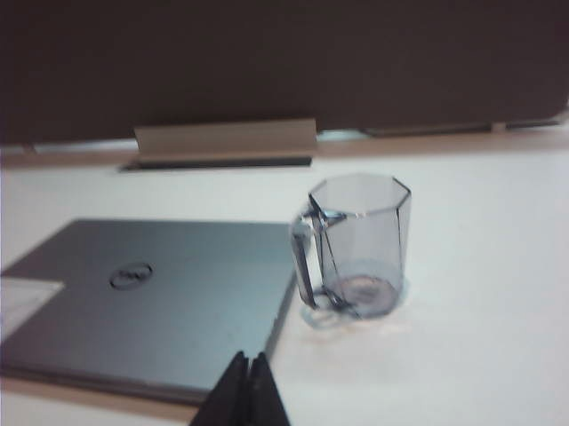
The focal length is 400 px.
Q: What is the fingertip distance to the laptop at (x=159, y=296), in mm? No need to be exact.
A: 296 mm.
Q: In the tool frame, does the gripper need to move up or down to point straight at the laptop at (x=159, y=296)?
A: Down.
